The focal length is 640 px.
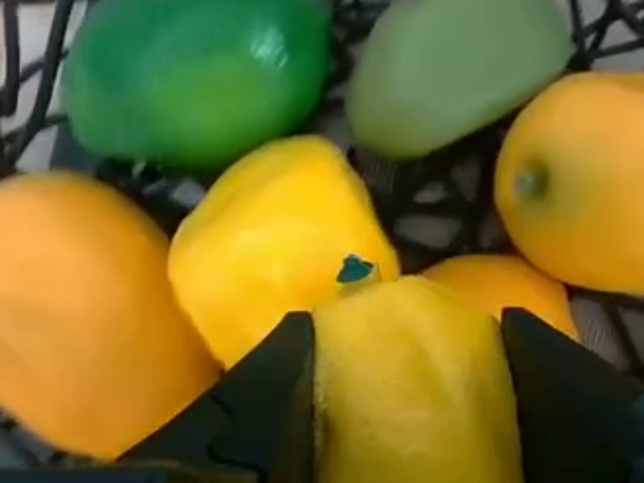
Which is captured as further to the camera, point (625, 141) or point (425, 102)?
point (425, 102)

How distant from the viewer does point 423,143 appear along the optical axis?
15.3 cm

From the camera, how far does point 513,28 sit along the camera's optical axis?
5.59 inches

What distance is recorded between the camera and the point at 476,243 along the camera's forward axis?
176 millimetres

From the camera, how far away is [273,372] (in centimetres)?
8.2

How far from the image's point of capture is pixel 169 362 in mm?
143

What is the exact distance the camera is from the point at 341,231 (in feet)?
0.42

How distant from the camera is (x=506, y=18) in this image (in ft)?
0.47

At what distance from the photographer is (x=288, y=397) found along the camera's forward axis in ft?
0.25

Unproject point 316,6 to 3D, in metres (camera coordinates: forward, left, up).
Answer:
(0.155, 0.001, 0.058)

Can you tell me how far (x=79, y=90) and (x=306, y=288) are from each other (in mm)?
70

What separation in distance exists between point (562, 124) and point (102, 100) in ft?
0.33

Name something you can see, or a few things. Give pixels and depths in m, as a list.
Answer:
- yellow fruit (415, 413): 0.087 m

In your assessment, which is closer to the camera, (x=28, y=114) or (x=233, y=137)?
(x=233, y=137)

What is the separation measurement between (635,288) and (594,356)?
69 mm

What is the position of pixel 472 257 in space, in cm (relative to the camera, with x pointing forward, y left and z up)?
(15.3, -3.7, -0.4)

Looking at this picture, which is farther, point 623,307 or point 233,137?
point 623,307

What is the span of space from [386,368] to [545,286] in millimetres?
69
